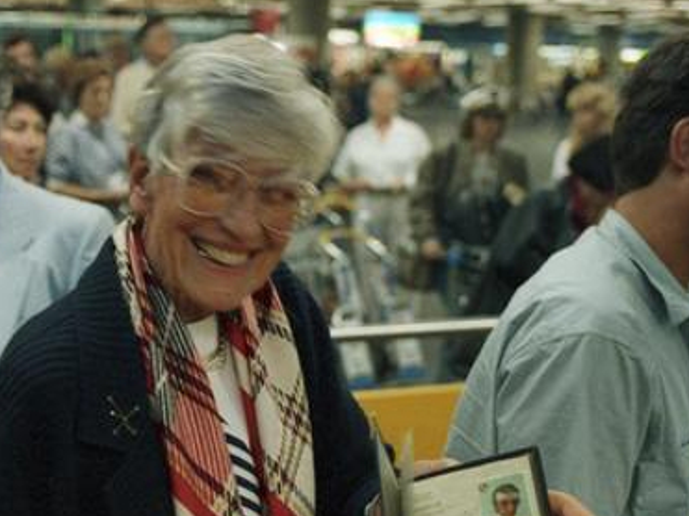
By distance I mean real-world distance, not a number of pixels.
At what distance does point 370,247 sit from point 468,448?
503 centimetres

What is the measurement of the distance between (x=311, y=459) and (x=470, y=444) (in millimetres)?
308

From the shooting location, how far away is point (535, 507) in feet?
3.28

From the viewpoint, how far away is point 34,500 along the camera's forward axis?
1.42 m

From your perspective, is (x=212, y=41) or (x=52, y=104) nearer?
(x=212, y=41)

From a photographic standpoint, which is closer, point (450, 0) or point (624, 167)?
point (624, 167)

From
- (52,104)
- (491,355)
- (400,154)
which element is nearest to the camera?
(491,355)

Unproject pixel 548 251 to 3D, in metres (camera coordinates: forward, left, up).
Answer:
(5.00, -0.84, 0.02)

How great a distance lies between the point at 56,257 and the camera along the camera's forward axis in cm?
239

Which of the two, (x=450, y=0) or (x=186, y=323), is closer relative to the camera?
(x=186, y=323)

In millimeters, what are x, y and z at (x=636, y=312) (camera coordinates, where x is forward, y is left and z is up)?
(1683, -406, -79)

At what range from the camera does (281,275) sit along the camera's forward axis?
1748mm

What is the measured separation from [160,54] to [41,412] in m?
6.42

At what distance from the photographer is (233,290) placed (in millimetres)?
1501

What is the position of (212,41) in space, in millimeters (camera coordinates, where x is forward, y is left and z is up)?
(1535, 172, 278)

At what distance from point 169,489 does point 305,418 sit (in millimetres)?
242

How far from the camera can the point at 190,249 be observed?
4.86 feet

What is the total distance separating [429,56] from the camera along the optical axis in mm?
24828

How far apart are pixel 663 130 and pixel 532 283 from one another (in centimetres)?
33

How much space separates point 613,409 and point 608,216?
41 centimetres

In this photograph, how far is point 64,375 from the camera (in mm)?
1421

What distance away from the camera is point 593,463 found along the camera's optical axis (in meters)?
1.56

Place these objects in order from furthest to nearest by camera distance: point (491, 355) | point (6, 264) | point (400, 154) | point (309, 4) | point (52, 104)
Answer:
point (309, 4) → point (400, 154) → point (52, 104) → point (6, 264) → point (491, 355)
